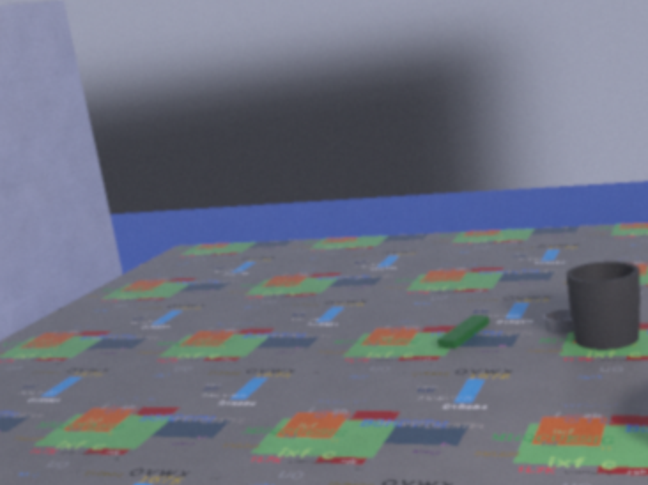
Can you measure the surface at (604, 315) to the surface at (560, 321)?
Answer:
0.06 m
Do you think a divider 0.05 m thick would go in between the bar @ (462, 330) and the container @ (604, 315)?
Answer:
Yes
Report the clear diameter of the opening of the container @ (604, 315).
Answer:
0.05 m
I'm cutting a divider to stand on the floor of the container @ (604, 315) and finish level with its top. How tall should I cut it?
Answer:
0.05 m
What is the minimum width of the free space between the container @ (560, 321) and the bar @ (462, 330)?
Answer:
0.06 m
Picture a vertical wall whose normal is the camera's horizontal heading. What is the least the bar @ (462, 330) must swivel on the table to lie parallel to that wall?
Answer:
55°
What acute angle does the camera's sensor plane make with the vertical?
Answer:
13°
